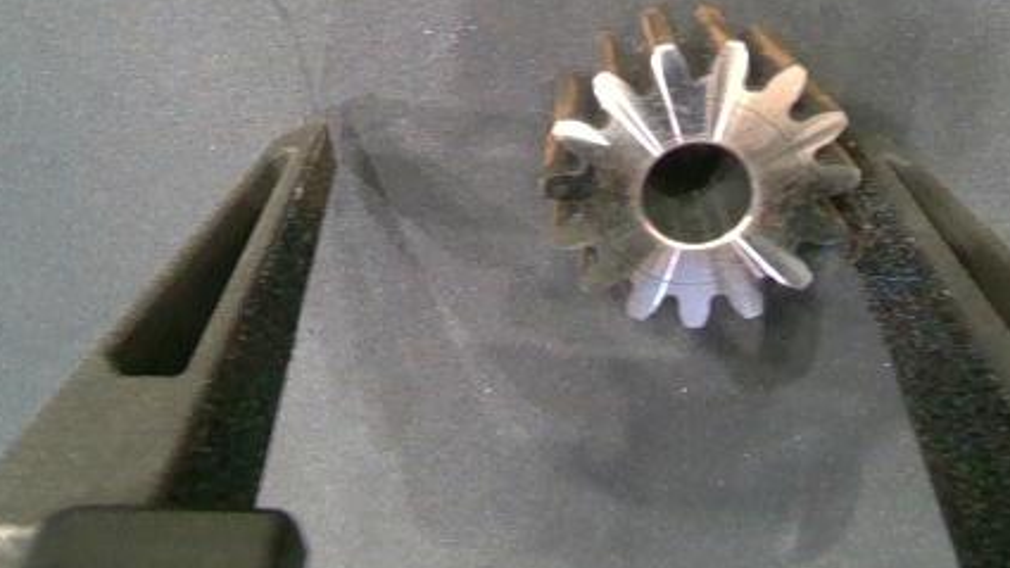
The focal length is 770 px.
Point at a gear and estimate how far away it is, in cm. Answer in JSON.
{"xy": [735, 186], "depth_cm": 10.9}
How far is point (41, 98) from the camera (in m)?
0.133
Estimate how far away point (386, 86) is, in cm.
12.7
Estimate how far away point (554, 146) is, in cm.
11.1
